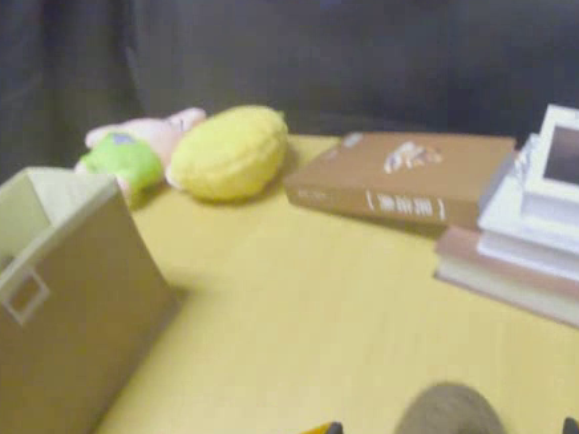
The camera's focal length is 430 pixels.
- Depth estimate for the point at (294,251), please. A rough figure will do. Say it as you would aloud.
- fifty centimetres
- Depth estimate for the point at (445,268), please. A rough figure will do. Say it as you would aloud.
- forty centimetres
- Depth estimate for the point at (503,39), please. A rough figure will do. Say it as you would aloud.
- sixty-two centimetres
